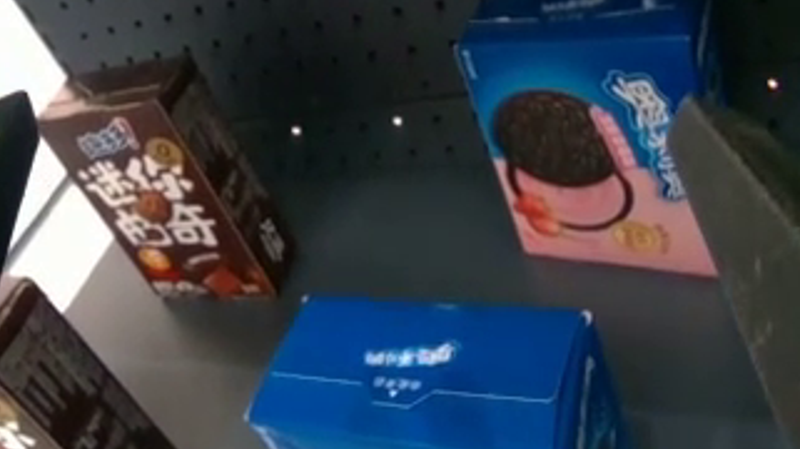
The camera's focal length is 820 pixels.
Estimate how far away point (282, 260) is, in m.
0.496
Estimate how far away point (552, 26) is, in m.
0.334
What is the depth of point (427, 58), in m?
0.461
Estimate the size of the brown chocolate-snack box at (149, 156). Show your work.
True span ≈ 15.8 cm
Opposite edges: (101, 69), (228, 296)
Span in pixels = √((228 - 101)² + (296 - 69)²) = 260 px
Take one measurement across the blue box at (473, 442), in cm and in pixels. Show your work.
True span ≈ 11.1 cm
Opposite edges: (267, 442), (629, 442)
Span in pixels = 629 - 267 = 362 px
